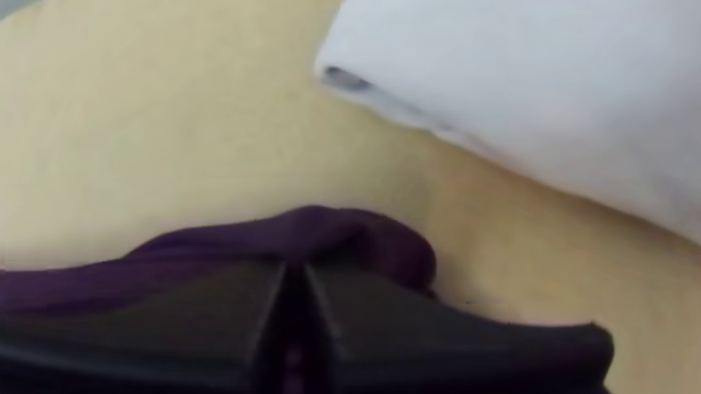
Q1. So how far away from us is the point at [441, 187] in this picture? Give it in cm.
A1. The z-distance from the camera to the point at [441, 187] is 19.1 centimetres.

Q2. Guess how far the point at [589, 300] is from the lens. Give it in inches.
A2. The camera sees the point at [589, 300] at a depth of 6.6 inches.

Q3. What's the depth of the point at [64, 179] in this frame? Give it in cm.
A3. The depth of the point at [64, 179] is 23.0 centimetres.

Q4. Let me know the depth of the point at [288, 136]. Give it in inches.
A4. Looking through the camera, the point at [288, 136] is about 8.3 inches away.

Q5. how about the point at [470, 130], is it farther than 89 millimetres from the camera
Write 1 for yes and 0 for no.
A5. 1

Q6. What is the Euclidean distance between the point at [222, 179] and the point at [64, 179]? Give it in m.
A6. The point at [222, 179] and the point at [64, 179] sit about 0.110 metres from each other.

